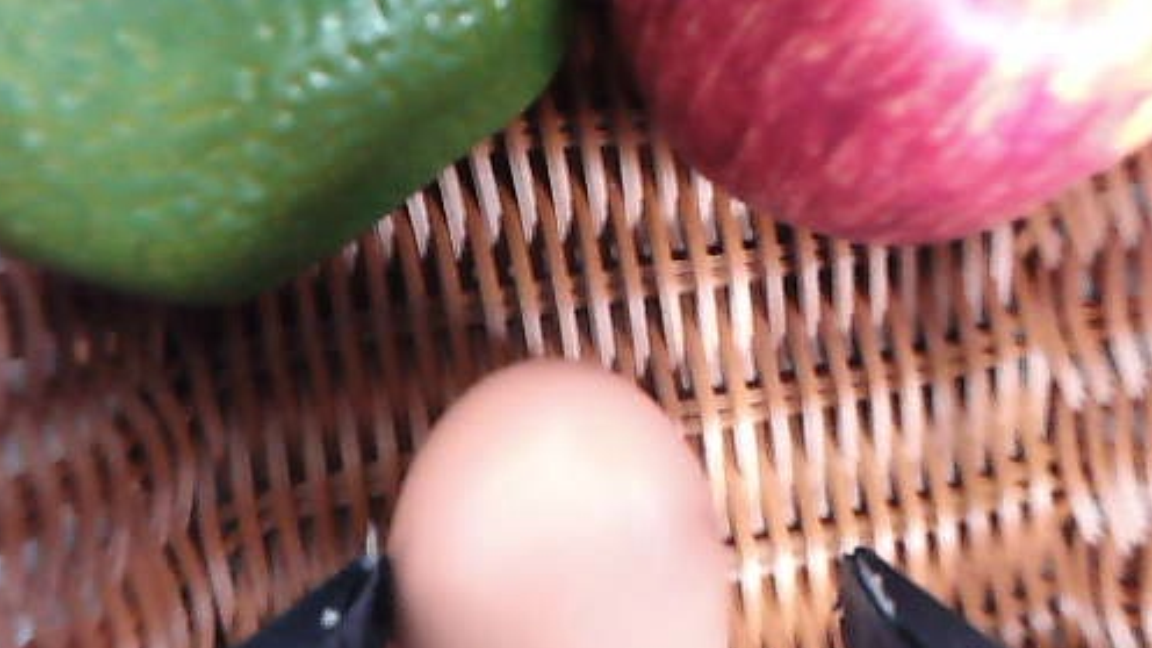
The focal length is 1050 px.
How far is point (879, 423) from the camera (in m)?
0.162
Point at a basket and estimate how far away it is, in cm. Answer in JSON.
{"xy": [1067, 412], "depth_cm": 16.2}
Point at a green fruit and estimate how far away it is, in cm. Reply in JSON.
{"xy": [252, 1], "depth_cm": 9.9}
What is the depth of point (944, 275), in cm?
16.3
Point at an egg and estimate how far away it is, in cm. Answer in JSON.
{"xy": [556, 546], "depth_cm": 11.7}
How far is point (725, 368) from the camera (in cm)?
16.0
